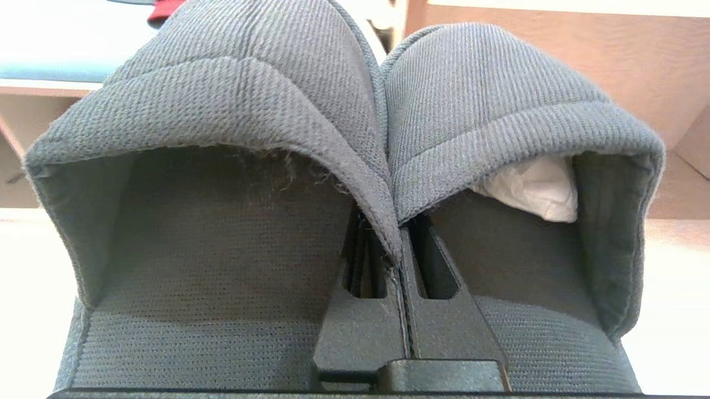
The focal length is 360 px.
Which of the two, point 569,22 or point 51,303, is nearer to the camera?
point 51,303

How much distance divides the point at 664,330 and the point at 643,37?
887mm

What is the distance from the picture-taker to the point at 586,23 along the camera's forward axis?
109.2cm

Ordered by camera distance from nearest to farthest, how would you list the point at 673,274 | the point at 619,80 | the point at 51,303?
the point at 51,303 → the point at 673,274 → the point at 619,80

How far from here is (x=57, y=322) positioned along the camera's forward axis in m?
0.76

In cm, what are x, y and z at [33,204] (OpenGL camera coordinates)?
(-83.6, -1.0, -91.3)

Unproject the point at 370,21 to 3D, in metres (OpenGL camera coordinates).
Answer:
(0.028, 0.371, -0.740)

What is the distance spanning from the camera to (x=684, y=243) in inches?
40.43

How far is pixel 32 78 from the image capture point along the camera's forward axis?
67.6 centimetres

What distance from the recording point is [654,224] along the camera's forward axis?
107.3cm

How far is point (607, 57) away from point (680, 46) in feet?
0.71

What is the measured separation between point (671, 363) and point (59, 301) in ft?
4.47

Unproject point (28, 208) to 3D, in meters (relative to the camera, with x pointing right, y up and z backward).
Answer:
(-0.841, -0.021, -0.905)

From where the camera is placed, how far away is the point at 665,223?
1085mm

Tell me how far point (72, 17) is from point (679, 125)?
6.078ft

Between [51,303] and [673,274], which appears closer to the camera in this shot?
[51,303]

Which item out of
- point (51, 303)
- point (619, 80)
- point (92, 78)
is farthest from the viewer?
point (619, 80)

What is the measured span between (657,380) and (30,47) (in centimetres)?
138.9

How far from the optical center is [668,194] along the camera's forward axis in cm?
118.0

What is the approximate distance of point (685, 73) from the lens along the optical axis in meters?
1.19

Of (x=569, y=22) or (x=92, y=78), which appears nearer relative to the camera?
(x=92, y=78)

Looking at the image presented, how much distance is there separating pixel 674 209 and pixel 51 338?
171.8 centimetres

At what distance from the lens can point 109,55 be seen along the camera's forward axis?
653 millimetres
